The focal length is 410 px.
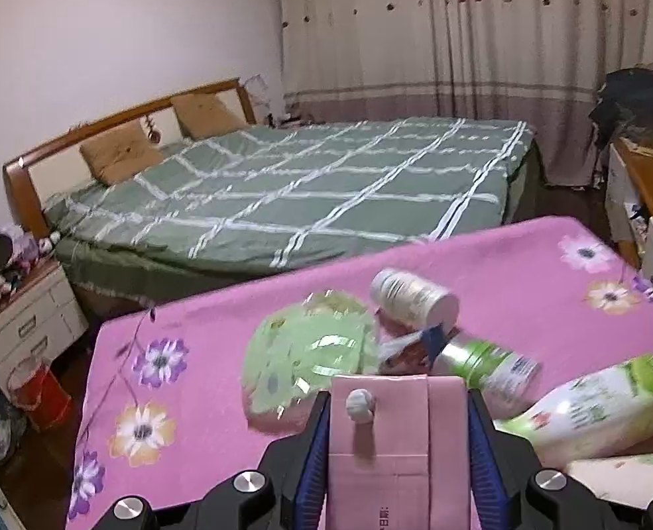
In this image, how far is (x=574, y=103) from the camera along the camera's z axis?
7.816 ft

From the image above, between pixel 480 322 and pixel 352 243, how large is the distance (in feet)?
1.993

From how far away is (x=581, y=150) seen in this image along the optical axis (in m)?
2.491

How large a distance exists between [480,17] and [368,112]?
1221 millimetres

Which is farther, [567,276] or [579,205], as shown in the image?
[579,205]

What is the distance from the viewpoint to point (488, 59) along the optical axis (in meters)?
2.590

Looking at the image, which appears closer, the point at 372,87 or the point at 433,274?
the point at 433,274

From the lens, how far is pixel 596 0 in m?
1.963

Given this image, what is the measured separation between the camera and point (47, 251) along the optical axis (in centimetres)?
171.2

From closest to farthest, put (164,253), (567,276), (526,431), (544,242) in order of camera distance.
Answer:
(526,431) < (567,276) < (544,242) < (164,253)

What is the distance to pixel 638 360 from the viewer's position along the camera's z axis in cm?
21.5

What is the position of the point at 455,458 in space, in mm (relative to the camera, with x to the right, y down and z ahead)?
(33, 52, 96)

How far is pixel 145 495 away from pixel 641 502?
0.334 metres

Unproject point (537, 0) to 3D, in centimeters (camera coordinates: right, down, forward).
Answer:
(140.0, -197.2, 219.4)

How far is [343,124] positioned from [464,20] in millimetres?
1267

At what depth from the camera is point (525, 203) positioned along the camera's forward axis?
1.395 m

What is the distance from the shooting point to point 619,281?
1.232 feet

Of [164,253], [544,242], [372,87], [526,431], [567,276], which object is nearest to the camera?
[526,431]

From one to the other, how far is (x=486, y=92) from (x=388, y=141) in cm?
132.9

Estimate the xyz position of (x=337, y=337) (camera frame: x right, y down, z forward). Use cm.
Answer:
(0.9, 6.2, 34.5)

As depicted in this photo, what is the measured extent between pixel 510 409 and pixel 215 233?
1.117 m

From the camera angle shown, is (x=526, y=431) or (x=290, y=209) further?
(x=290, y=209)

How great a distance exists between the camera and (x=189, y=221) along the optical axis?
1383mm
